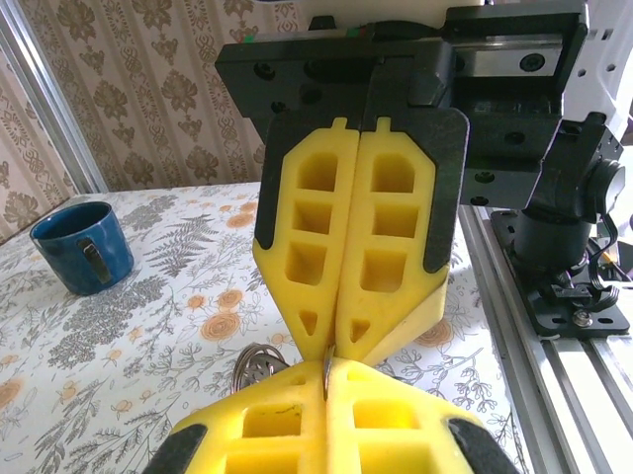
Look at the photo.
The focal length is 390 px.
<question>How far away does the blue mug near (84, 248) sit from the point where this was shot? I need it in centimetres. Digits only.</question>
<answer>41.8</answer>
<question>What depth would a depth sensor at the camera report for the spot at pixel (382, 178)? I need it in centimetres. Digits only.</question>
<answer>10.2</answer>
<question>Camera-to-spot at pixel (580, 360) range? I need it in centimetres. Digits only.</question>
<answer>29.9</answer>
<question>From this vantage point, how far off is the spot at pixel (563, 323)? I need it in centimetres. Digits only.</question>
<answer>32.1</answer>
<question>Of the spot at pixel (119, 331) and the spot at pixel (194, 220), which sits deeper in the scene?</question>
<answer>spot at pixel (194, 220)</answer>
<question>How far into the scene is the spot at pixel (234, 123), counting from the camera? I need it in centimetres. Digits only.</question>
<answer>69.0</answer>
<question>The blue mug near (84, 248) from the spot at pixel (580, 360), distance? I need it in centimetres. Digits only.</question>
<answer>48.4</answer>
